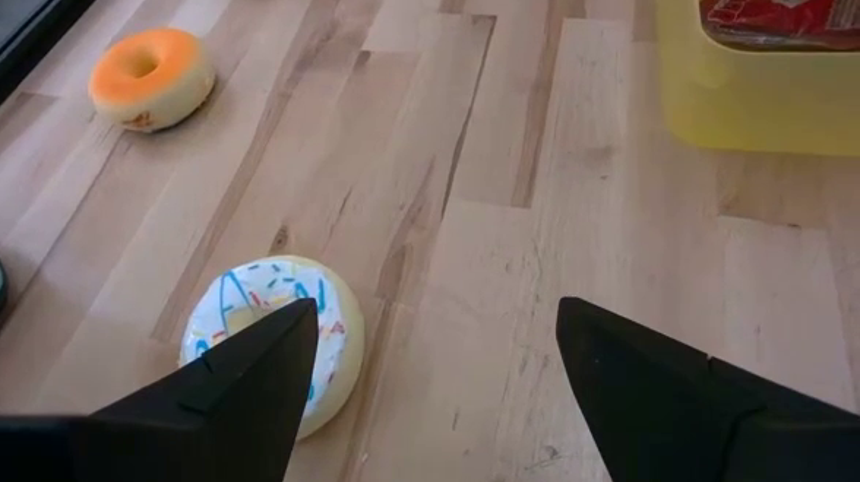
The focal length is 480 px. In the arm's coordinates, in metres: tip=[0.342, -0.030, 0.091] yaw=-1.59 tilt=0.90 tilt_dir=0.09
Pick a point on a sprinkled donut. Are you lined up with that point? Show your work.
Sprinkled donut: pixel (328, 316)
Spot straight below the gripper: (457, 406)
Error right in the picture ~ -0.051 m
Error up in the picture ~ 0.033 m
Picture right, in the arm's axes = (cos(yaw), sin(yaw)) = (cos(-1.59), sin(-1.59)) = (-0.019, -1.000)
Picture up, in the arm's axes = (-sin(yaw), cos(yaw)) = (1.000, -0.019)
Move = error right * picture right + error up * picture up = -0.051 * (-0.019, -1.000) + 0.033 * (1.000, -0.019) = (0.034, 0.050) m
Goal = tip + move = (0.342, -0.030) + (0.034, 0.050) = (0.376, 0.020) m
Length of the move = sqrt(0.034**2 + 0.050**2) = 0.060 m
Lined up (within 0.02 m)? 0.060 >= 0.02, so no
